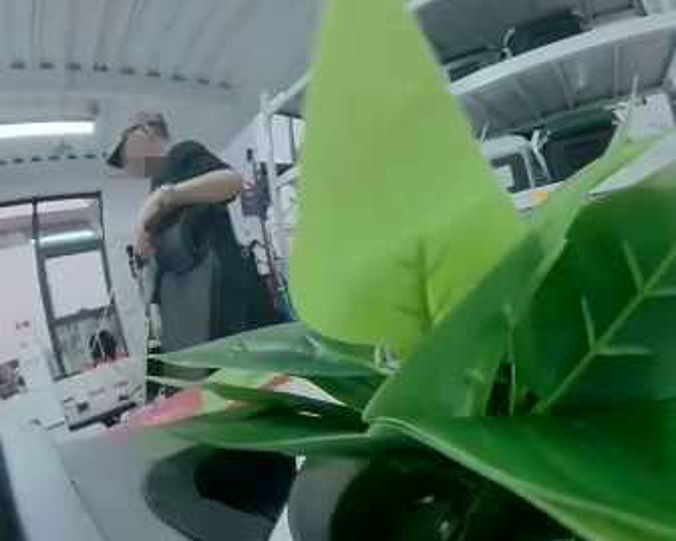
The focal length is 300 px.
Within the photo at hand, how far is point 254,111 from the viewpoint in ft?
11.533

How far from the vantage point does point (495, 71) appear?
777mm

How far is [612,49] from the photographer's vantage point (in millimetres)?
550

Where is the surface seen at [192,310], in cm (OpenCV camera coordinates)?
(-39.6, 10.7, 86.0)

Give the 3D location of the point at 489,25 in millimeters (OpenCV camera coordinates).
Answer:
(597, -1142, 1041)

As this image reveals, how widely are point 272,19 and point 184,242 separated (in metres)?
2.340

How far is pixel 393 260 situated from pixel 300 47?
3.151 m

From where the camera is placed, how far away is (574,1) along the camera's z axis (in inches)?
30.29

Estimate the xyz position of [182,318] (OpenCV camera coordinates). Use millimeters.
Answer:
(-434, 131, 874)

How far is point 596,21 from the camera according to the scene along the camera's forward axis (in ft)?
2.767

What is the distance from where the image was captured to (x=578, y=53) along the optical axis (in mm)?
580

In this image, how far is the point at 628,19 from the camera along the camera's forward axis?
0.733 metres

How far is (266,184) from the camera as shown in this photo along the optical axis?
2.184m

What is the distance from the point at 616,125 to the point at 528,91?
0.401 m

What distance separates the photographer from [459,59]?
0.977 metres

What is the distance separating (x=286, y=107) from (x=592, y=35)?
161.4 cm
